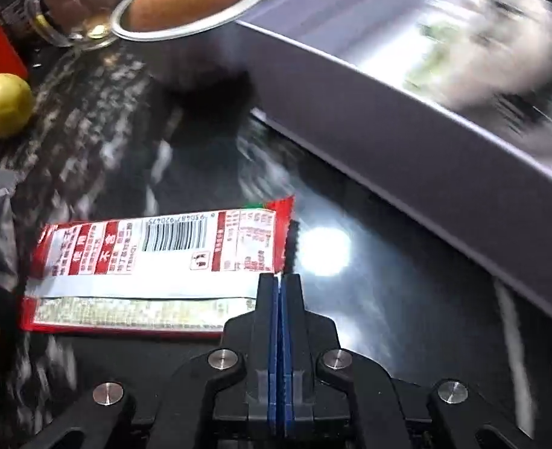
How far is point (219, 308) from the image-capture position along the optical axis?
0.445 ft

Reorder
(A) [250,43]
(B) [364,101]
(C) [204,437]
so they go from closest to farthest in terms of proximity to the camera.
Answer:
(C) [204,437] < (B) [364,101] < (A) [250,43]

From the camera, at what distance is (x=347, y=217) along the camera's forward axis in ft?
0.499

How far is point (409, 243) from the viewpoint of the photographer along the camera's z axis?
0.141m

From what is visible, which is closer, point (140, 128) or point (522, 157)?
point (522, 157)

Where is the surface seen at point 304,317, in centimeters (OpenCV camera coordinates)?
(0.8, 2.5, 9.9)

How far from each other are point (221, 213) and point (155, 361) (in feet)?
0.219

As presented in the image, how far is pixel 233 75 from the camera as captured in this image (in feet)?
0.653

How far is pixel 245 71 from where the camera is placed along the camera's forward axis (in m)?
0.206

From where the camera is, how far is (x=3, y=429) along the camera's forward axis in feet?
0.401

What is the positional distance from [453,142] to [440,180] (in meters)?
0.020

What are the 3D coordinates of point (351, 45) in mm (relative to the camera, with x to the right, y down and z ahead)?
(45, -104, 197)

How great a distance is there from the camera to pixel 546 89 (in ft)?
0.380

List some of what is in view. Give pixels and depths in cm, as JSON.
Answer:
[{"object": "plush toy", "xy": [510, 46], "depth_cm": 10.4}, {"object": "lavender box", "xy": [407, 142], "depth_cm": 11.7}]

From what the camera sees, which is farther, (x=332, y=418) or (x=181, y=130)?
(x=181, y=130)

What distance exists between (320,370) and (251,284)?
0.205 feet

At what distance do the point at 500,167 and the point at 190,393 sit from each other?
98 millimetres

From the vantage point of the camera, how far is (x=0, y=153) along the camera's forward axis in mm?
230
